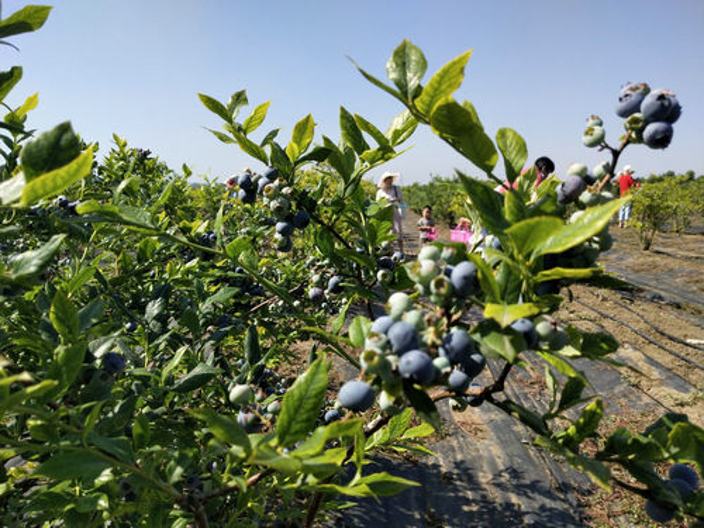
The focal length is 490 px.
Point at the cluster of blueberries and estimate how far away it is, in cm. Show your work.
Pixel: (273, 202)
Edges: (245, 171), (294, 228)
Size in pixels = √((294 − 245)² + (228 − 171)²) = 75 px
True size ≈ 5.8 cm
Distance from the camera = focal length × true size ÷ size in pixels = 490 × 5.8 ÷ 75 = 37.9 cm
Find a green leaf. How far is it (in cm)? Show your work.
Pixel: (577, 228)
Edges: (534, 254), (625, 200)
Size in pixels = √((625 − 534)² + (254 − 200)²) = 106 px
True size ≈ 5.1 cm
Distance from the camera = focal length × true size ÷ size in pixels = 490 × 5.1 ÷ 106 = 23.6 cm
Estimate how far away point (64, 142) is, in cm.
24.5
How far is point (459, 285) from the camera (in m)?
0.252
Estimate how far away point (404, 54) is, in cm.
26.4
